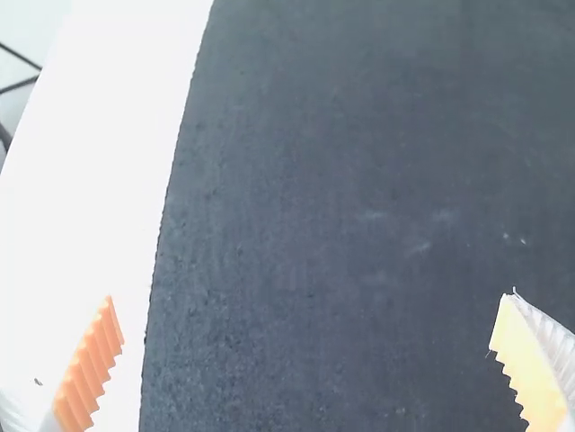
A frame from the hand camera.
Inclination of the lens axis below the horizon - 61 degrees
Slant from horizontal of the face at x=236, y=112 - 1 degree
